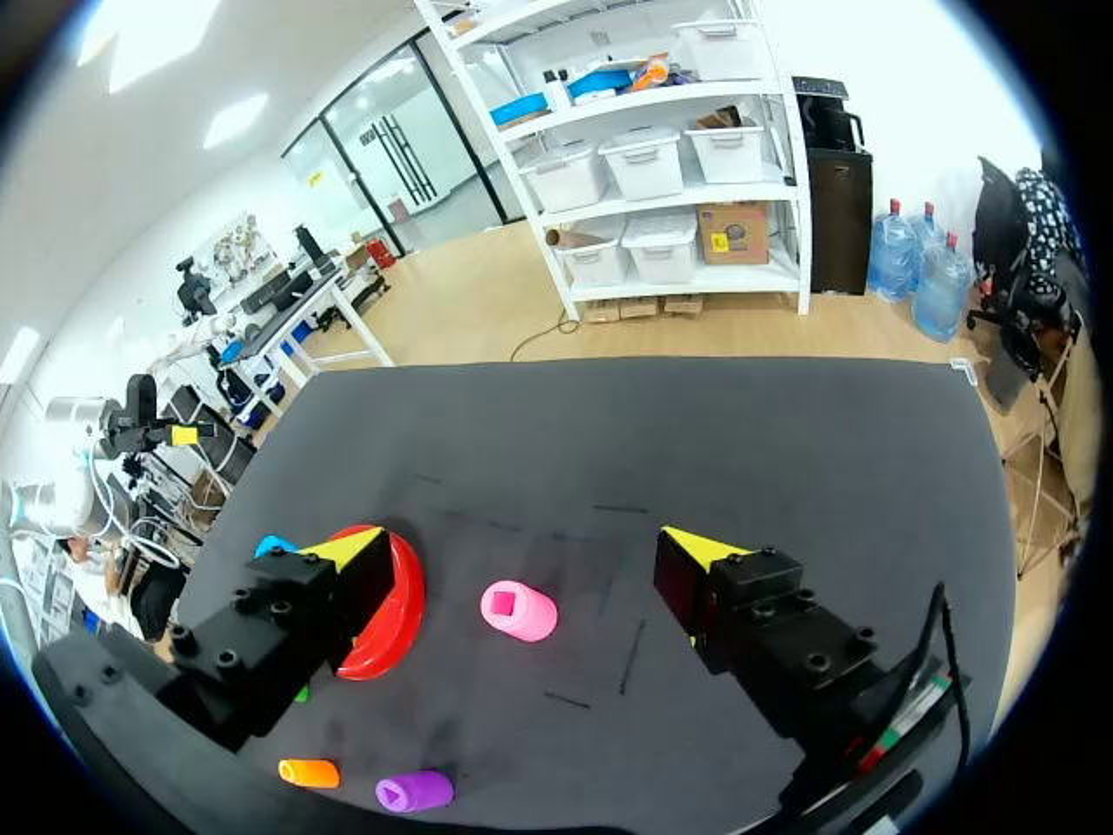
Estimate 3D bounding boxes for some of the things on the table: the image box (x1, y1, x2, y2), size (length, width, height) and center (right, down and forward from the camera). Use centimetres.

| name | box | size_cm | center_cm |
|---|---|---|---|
| pink cylinder | [480, 581, 558, 642] | [3.6, 3.5, 5.4] | [-2.3, 14.3, 23.6] |

